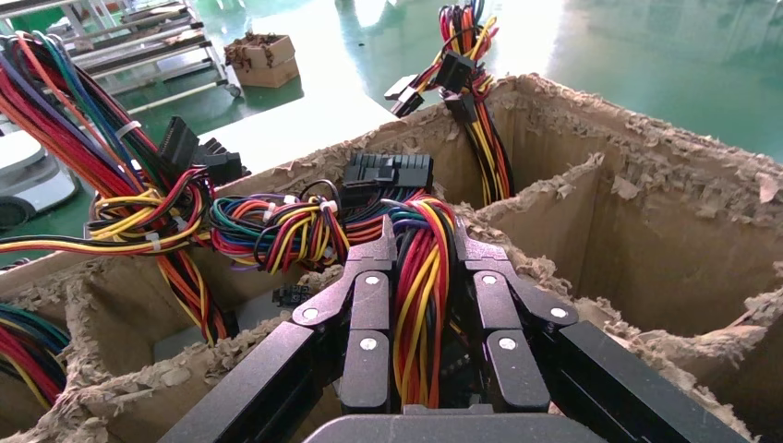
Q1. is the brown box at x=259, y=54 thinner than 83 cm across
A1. Yes.

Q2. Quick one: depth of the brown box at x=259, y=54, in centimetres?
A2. 267.6 cm.

